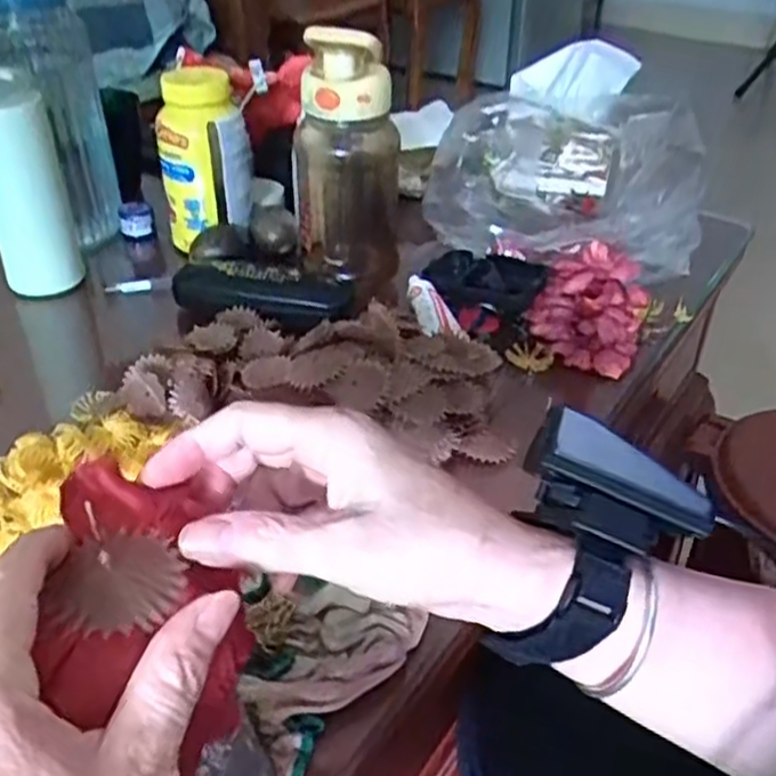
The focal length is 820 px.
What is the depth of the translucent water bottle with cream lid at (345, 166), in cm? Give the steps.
Endpoints: (352, 28), (342, 276)
Actual size ≈ 21.1 cm
Apparent size = √((352 - 342)² + (276 - 28)²) = 248 px
Distance = focal length · actual size / apparent size = 820 · 21.1 / 248 = 69.8 cm
